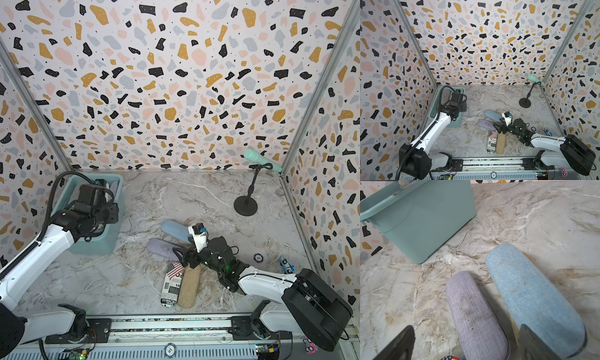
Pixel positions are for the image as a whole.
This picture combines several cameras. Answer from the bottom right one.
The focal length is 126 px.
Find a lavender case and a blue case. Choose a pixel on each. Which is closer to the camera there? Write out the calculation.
Lavender case: pixel (475, 319), depth ≈ 18.1 cm
Blue case: pixel (532, 295), depth ≈ 14.7 cm
Compare the depths: 14.7 < 18.1
Answer: blue case
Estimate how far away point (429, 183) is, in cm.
28.8
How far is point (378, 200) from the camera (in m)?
0.401
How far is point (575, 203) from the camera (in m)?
0.313
